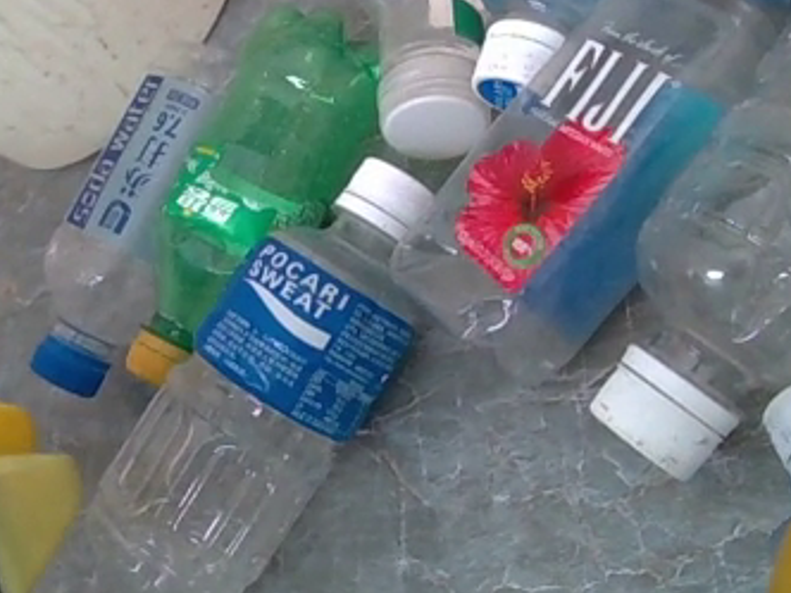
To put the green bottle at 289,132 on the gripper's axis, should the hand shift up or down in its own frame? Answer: Down.
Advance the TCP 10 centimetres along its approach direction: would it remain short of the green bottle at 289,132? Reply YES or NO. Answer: YES.
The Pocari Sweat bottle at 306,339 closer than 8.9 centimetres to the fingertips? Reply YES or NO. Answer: NO.
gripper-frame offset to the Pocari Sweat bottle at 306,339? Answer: Right 0.1 centimetres, then down 9.1 centimetres, then forward 17.7 centimetres.
